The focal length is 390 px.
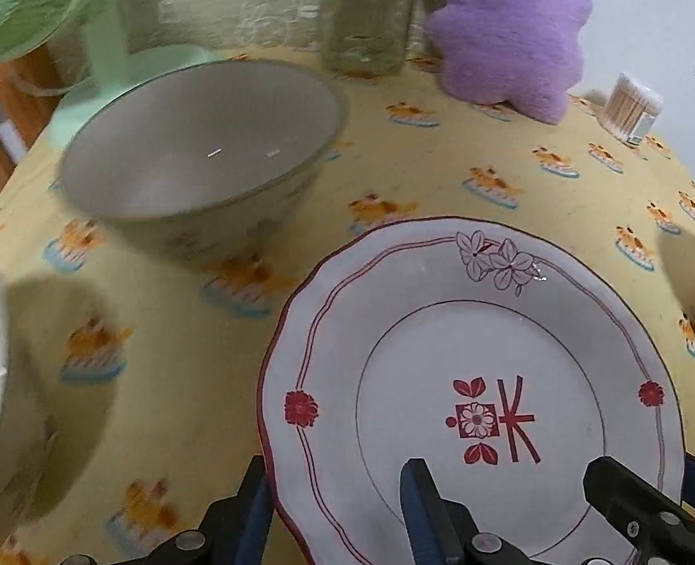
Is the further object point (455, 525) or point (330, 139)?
point (330, 139)

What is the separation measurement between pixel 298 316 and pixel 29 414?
0.325ft

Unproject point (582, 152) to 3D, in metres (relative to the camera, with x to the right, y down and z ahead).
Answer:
(0.204, -0.125, 0.290)

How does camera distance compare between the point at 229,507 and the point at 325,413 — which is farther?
the point at 325,413

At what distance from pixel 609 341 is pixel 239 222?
0.534 ft

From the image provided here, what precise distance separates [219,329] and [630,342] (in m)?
0.19

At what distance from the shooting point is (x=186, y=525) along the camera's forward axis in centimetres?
11.9

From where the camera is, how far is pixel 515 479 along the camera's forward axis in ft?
0.42

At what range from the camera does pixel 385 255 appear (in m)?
0.16

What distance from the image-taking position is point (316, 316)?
136 millimetres

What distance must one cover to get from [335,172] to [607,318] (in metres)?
0.17

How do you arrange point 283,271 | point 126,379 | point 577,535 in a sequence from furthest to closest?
1. point 283,271
2. point 126,379
3. point 577,535

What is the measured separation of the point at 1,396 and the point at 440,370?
0.15 meters

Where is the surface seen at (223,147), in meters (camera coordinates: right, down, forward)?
(-0.064, -0.074, 0.193)

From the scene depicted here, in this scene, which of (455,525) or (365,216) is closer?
(455,525)

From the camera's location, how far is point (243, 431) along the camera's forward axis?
5.63 inches

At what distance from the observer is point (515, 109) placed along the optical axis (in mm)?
314

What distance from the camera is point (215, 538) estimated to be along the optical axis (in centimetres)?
6.8

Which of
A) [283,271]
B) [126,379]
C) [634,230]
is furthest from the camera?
[634,230]

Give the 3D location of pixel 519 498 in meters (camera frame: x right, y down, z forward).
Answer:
(0.067, 0.079, 0.122)

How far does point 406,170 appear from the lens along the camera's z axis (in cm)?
23.9

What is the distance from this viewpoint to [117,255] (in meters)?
0.19

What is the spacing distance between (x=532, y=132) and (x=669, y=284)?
0.16 meters
